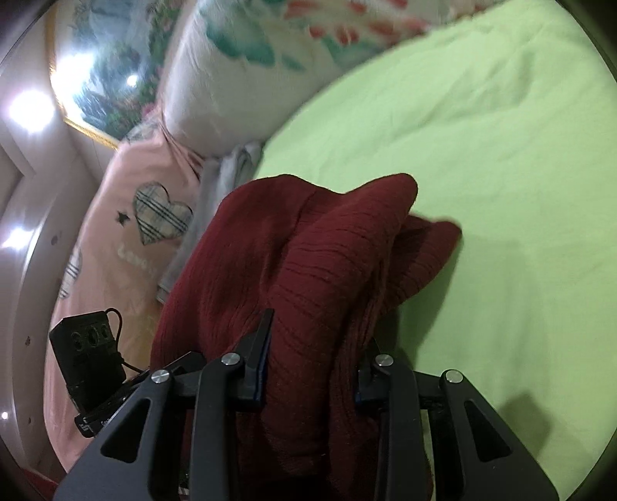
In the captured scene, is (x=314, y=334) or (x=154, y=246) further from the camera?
(x=154, y=246)

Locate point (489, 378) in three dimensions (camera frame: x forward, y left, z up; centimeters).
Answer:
(9.1, -10.8, -7.3)

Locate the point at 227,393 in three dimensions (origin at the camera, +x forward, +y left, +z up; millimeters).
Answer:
(61, 24, -43)

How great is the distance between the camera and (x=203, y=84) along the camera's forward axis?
41.5 cm

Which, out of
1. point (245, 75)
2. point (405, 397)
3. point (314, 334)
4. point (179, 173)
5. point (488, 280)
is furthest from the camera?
point (179, 173)

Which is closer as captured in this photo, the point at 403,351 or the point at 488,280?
the point at 488,280

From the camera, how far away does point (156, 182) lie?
24.05 inches

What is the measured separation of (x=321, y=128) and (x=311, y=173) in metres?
0.10

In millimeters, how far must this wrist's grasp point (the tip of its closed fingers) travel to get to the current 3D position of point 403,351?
80

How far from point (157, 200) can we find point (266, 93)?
1.476 feet

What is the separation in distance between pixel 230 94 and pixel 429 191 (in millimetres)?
490

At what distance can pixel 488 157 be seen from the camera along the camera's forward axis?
14.0 cm

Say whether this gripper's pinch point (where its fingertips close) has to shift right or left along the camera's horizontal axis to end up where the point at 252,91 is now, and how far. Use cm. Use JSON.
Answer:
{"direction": "left", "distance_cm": 11.6}

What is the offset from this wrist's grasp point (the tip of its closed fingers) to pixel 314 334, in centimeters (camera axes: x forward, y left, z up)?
(-4.7, -0.3, 0.7)

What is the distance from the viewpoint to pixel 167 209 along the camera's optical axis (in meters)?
0.64

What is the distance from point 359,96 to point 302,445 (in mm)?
400

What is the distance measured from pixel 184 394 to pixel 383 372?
68 mm

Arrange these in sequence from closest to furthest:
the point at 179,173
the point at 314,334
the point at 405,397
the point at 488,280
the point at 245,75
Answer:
the point at 405,397
the point at 314,334
the point at 488,280
the point at 245,75
the point at 179,173

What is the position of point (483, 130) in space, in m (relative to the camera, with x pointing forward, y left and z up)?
(0.146, -0.162, 0.111)

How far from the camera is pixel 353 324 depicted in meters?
0.09

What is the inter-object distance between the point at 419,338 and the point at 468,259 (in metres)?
0.07

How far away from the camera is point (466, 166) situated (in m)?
0.16

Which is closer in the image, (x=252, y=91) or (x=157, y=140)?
(x=252, y=91)

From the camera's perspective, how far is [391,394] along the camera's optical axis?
0.06 m

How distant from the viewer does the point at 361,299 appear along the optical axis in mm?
95

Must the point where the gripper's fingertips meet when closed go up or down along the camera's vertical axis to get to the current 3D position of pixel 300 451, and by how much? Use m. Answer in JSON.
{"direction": "down", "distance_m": 0.043}

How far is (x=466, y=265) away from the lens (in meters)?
0.14
